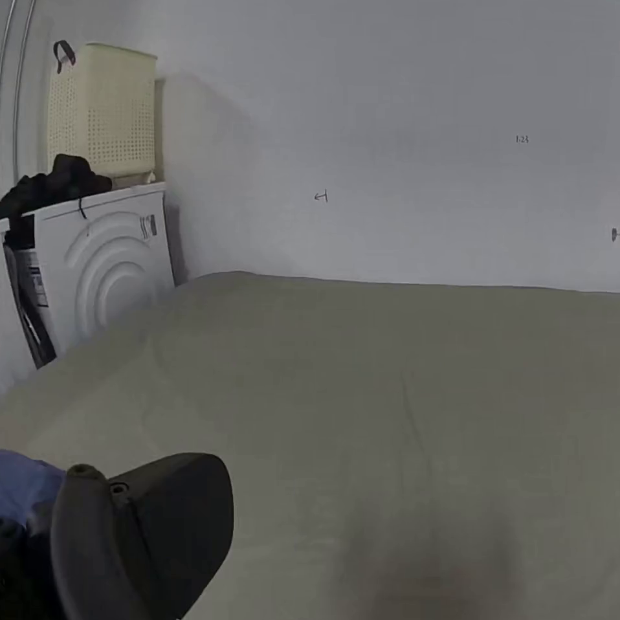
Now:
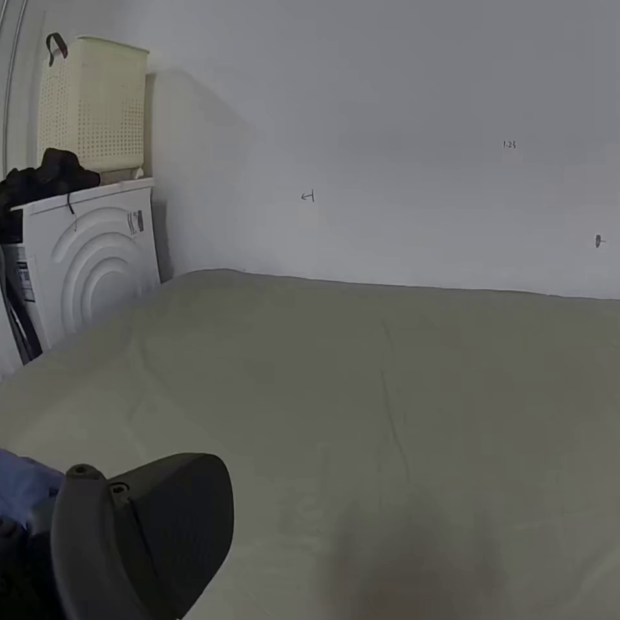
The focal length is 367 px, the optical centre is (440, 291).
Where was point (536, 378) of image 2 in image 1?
[558, 373]
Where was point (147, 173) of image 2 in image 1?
[159, 178]
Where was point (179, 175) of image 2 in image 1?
[191, 179]
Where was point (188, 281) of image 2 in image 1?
[202, 284]
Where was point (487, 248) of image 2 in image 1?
[502, 244]
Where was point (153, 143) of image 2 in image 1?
[164, 147]
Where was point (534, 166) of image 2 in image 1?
[548, 160]
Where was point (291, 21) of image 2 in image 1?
[299, 22]
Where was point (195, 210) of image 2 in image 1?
[208, 214]
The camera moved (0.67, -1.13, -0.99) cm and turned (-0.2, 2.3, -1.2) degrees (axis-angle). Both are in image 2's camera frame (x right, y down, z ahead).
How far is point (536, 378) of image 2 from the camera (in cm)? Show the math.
Match in image 1: (558, 373)
Lens distortion: small
With the camera's turn undone = (558, 373) rotated by (0.2, -2.3, 1.2) degrees = (540, 373)
Shift in y = 373 - 378 = -5 px, too small to triangulate
Depth by eye: about 65.6 cm
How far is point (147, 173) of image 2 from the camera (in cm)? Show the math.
Match in image 1: (159, 178)
Lens distortion: too large to triangulate
Depth by eye: about 108.4 cm
